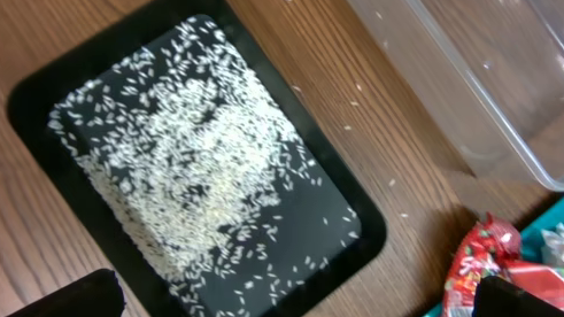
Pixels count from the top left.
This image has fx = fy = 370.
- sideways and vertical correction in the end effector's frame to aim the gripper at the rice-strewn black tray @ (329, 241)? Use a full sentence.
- In gripper coordinates, pointing the fingers straight at the rice-strewn black tray @ (329, 241) calls for a shift of 27 millimeters right and 139 millimeters down.
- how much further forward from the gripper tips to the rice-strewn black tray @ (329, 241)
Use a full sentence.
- The along-axis distance from the fingertips to the rice-strewn black tray works out to 193 millimeters.
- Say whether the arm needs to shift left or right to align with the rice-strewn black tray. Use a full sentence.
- The lateral correction needed for the rice-strewn black tray is to the right.
